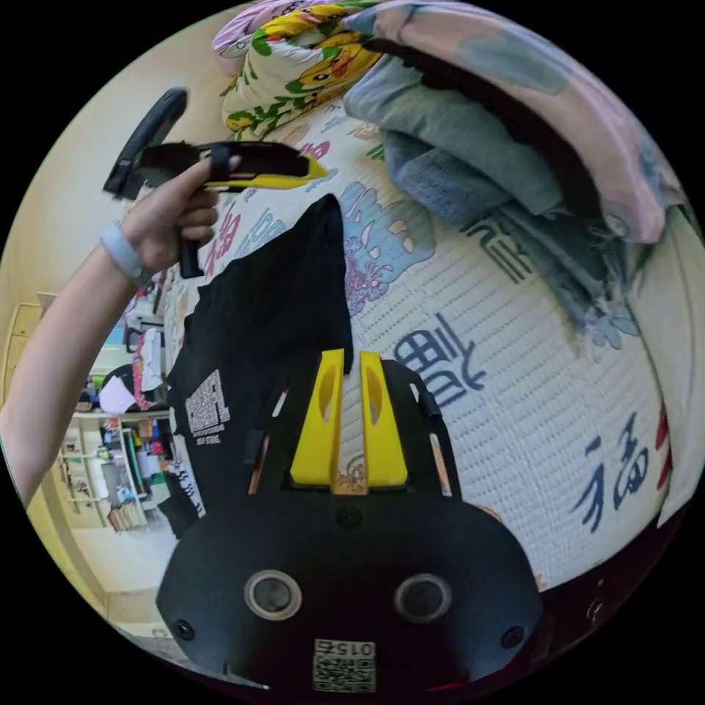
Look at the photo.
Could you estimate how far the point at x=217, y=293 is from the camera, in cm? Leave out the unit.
42.7

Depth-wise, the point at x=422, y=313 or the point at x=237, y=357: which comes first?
point at x=422, y=313

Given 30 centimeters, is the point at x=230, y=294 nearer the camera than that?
no

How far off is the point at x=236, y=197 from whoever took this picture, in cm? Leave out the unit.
48.6

